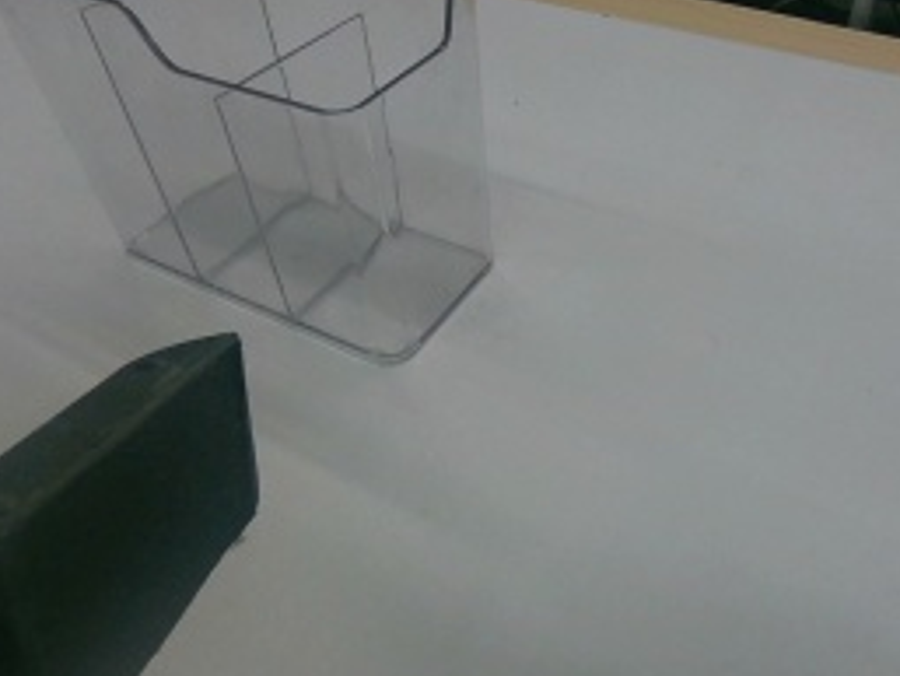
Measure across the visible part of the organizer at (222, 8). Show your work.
True size ≈ 13.2 cm
Opposite edges: (46, 94), (481, 171)
Apparent size = √((481 - 46)² + (171 - 94)²) = 442 px
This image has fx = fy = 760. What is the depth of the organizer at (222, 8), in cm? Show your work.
Distance = focal length × true size / apparent size = 760 × 13.2 / 442 = 22.7 cm
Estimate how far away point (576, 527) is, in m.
0.19
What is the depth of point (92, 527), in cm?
6.2
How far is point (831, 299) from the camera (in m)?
0.25
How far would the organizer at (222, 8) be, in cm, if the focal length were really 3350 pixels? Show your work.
Distance = focal length × true size / apparent size = 3350 × 13.2 / 442 = 100.0 cm
